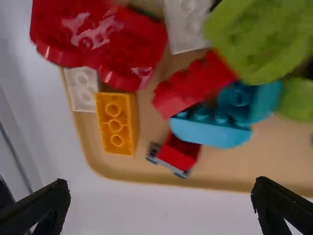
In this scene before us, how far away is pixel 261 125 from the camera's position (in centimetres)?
17.6

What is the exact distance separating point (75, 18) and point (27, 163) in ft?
0.70

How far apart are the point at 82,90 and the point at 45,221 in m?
0.13

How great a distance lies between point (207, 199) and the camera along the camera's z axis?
0.23 metres

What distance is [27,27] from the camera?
0.18 metres

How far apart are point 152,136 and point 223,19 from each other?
0.421 feet

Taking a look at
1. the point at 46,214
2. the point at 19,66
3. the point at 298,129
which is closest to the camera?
the point at 46,214

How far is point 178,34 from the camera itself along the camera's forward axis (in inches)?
5.65

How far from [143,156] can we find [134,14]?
0.14 metres

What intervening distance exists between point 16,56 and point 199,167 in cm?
22.7

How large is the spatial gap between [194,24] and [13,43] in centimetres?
18.2

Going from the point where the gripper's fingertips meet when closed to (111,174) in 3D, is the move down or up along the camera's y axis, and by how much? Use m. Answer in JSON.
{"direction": "down", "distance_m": 0.034}

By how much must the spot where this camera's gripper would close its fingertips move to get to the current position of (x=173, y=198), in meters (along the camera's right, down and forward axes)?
(0.016, 0.065, 0.146)

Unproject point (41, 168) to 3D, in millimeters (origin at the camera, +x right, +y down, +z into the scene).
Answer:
(-167, 70, 264)

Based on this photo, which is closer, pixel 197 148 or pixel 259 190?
pixel 259 190

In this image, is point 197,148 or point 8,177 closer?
point 197,148

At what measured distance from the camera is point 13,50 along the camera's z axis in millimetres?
196

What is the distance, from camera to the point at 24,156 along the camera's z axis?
250 mm

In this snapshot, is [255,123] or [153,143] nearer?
[255,123]

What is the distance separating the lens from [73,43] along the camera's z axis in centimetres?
14.0

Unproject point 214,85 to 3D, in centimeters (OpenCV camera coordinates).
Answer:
(3.8, -2.4, 13.8)

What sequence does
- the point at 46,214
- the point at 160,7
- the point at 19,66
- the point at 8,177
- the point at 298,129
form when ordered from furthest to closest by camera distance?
the point at 8,177 → the point at 19,66 → the point at 298,129 → the point at 160,7 → the point at 46,214

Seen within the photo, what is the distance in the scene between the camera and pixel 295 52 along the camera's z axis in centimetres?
11.2

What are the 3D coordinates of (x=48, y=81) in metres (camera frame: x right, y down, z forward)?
(-0.120, -0.041, 0.203)

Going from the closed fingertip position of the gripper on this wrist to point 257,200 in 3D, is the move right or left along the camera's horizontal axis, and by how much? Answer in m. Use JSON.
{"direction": "right", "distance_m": 0.046}

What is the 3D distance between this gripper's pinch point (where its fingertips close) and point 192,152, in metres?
0.08

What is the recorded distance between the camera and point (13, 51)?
0.20 m
